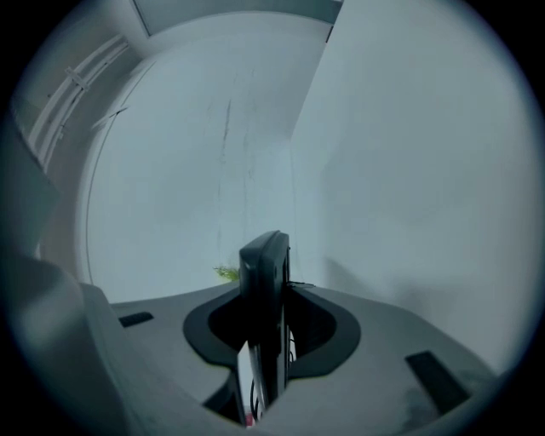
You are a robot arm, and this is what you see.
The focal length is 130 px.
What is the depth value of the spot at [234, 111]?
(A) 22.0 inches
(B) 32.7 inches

A

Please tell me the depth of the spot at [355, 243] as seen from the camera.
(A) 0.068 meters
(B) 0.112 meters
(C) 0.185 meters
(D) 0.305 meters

C

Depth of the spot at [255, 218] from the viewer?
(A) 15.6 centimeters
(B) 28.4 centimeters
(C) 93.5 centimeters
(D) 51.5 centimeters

D

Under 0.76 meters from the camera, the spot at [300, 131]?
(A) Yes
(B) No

A

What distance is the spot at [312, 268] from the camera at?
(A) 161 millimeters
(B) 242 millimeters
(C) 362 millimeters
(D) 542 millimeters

C

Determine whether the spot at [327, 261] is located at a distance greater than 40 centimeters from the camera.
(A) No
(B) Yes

A

